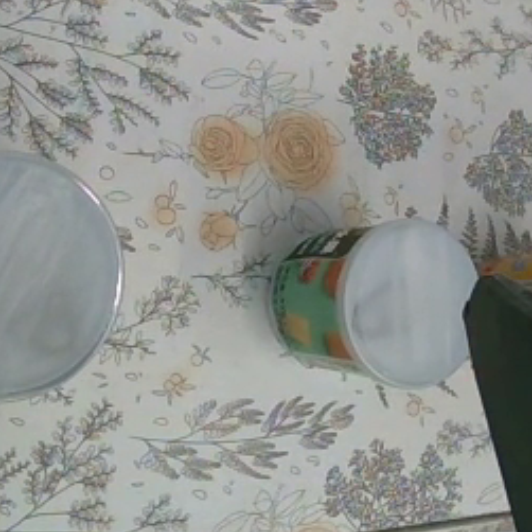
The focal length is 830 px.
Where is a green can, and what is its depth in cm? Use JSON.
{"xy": [365, 299], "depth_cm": 32.2}
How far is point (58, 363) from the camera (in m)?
0.25
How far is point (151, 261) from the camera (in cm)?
35.6
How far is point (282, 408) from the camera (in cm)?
37.6
